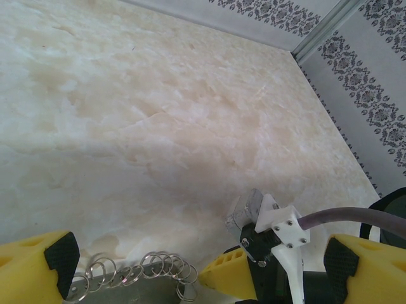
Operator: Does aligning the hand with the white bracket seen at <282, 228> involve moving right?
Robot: yes
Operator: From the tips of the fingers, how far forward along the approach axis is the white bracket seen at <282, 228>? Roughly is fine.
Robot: 5 centimeters
